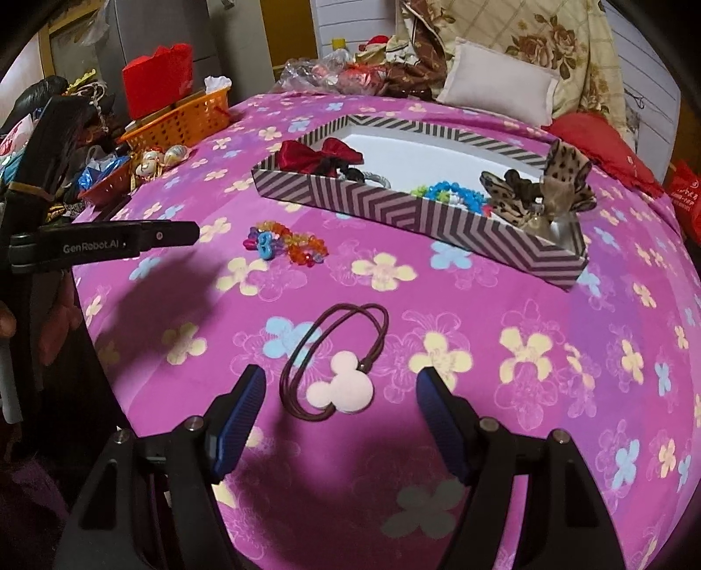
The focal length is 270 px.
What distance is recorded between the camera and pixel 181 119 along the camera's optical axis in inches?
18.08

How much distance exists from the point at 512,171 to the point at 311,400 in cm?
28.6

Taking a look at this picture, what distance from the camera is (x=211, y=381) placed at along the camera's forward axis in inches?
5.98

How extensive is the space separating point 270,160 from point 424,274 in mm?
215

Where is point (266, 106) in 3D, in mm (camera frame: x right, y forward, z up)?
(-223, 648, 595)

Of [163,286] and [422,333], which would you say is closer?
[422,333]

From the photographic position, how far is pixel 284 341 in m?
0.166

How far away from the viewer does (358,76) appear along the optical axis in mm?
732

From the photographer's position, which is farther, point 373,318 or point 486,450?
point 373,318

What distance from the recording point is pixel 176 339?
0.573 feet

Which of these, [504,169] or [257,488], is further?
[504,169]

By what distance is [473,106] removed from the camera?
632 millimetres

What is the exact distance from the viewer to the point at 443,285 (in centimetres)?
18.0

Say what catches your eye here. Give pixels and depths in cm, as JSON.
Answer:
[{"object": "striped box tray", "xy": [394, 206], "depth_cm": 20.3}, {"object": "leopard bow", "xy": [543, 184], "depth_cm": 15.4}, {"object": "pale mouse-shaped charm", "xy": [340, 379], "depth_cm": 14.0}]

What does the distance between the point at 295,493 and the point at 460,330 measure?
0.442ft

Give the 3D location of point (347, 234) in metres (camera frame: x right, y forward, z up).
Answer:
(0.007, 0.223, 0.056)

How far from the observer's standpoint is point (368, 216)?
227 mm

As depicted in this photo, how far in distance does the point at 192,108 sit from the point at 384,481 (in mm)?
770
